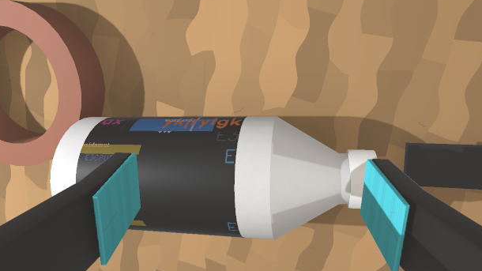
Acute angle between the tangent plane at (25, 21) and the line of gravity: 90°
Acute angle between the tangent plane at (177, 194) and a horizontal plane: 6°
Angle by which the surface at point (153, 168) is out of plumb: 64°
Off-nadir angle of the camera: 20°
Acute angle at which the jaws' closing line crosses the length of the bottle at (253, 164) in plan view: 4°
